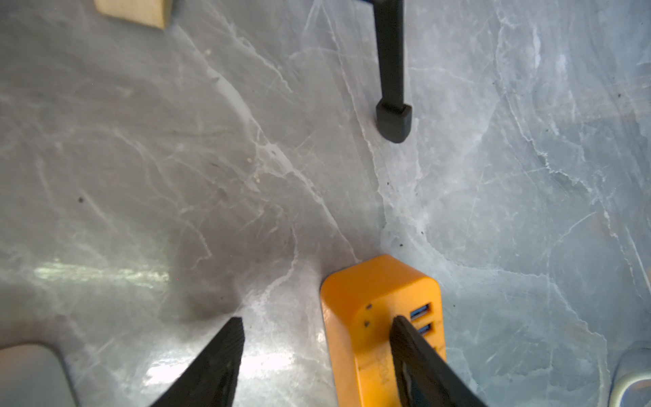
- depth of pixel 117,245 (metres): 0.088
- pixel 375,124 depth from viewpoint (metres): 0.120
- depth at pixel 565,17 (metres): 0.164
- pixel 369,137 to pixel 187,196 dist (metres): 0.090
- depth offset pixel 369,137 relative to pixel 153,176 (metres): 0.030
